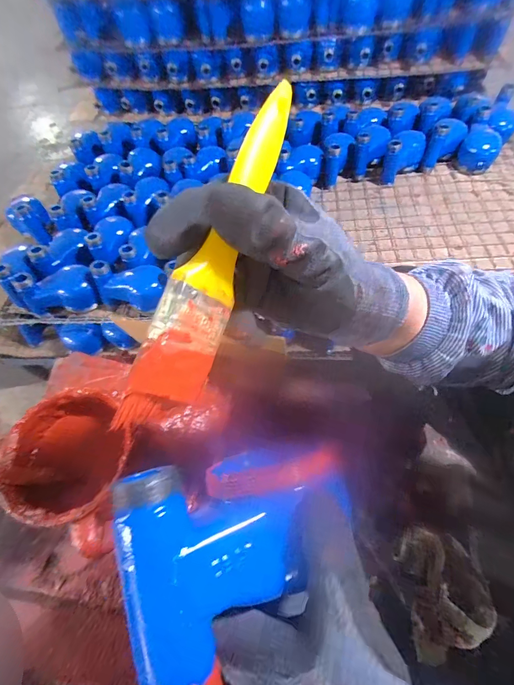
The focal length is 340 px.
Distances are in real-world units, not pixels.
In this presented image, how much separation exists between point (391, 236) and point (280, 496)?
2.309 feet

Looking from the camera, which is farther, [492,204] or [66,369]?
[492,204]

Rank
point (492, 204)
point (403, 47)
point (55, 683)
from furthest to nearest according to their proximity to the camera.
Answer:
1. point (403, 47)
2. point (492, 204)
3. point (55, 683)

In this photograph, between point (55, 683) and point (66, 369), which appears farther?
point (66, 369)

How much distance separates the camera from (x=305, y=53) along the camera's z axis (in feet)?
2.870

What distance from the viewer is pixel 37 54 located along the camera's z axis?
1423 millimetres

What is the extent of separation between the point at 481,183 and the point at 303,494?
2.922ft

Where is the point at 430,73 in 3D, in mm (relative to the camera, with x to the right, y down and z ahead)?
(457, -706, 891)

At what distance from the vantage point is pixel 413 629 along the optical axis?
1.821 ft

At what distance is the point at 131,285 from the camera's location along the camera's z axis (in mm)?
662

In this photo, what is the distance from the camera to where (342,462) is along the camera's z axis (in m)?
0.723

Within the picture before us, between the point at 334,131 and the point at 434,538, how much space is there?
919mm

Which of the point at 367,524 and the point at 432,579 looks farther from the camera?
the point at 367,524

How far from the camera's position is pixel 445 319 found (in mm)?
250

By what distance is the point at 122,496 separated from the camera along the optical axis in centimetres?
14.6

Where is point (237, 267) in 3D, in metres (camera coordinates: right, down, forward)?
(-0.009, -0.036, 0.164)

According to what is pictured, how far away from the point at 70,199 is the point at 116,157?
17.2cm

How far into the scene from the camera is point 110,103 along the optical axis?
99.6 centimetres

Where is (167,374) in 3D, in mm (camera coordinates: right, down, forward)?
(-39, 14, 146)

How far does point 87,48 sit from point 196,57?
0.276m

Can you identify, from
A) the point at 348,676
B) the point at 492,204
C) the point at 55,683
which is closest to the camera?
the point at 348,676

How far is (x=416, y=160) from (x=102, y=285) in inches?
29.69

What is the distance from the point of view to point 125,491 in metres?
0.148
